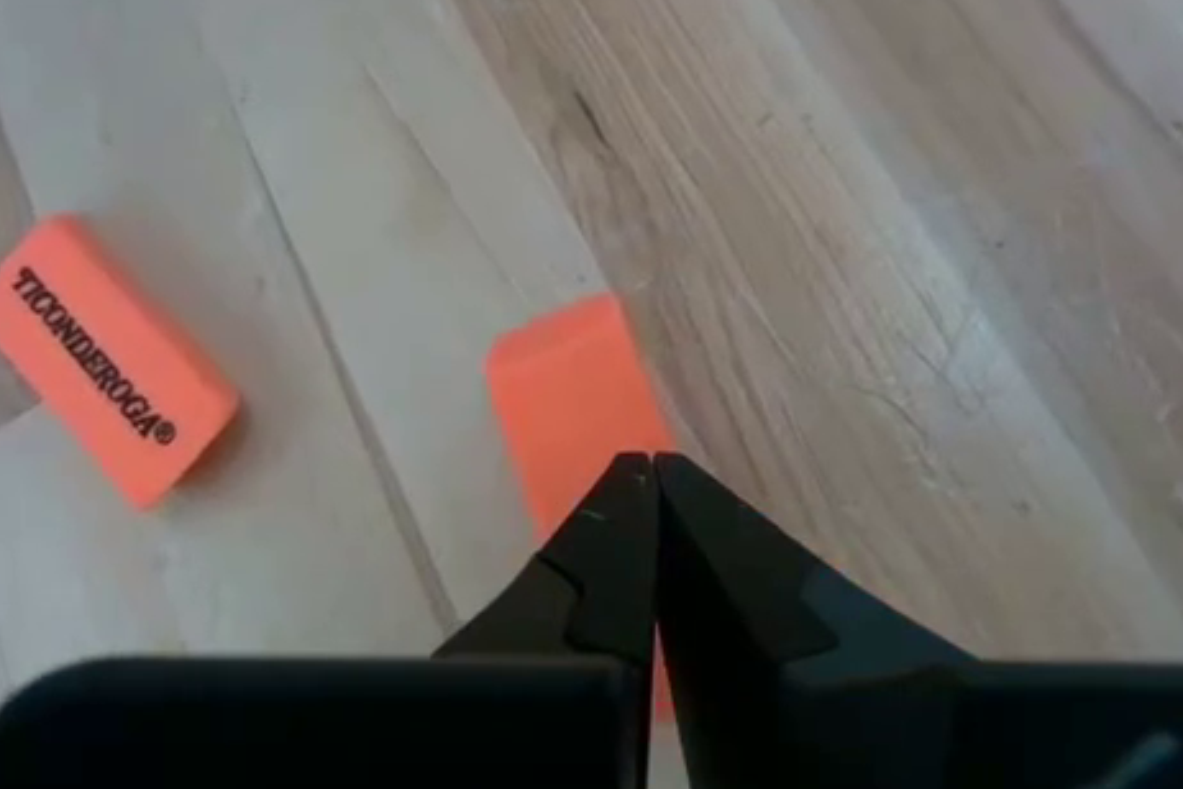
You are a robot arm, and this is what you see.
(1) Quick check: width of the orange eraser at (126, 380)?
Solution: Just about 22 millimetres.
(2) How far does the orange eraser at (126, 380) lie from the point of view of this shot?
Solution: I'd estimate 129 millimetres.
